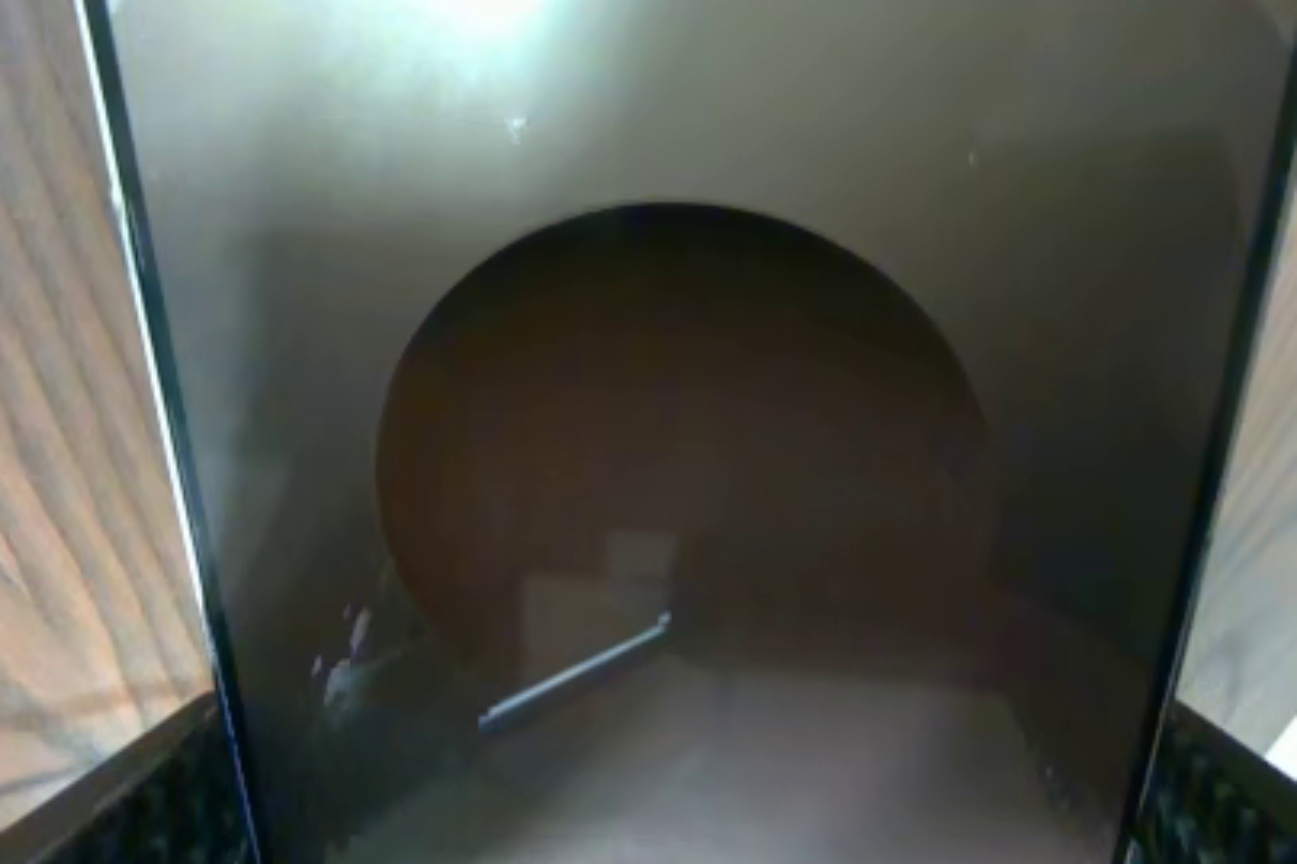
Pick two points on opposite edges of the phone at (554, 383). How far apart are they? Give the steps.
Actual span ≈ 7.8 cm
Edges: (158, 383), (1240, 383)
Apparent span = 1240 - 158 = 1082 px
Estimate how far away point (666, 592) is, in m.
0.081
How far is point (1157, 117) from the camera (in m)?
0.067
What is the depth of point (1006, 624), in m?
0.082
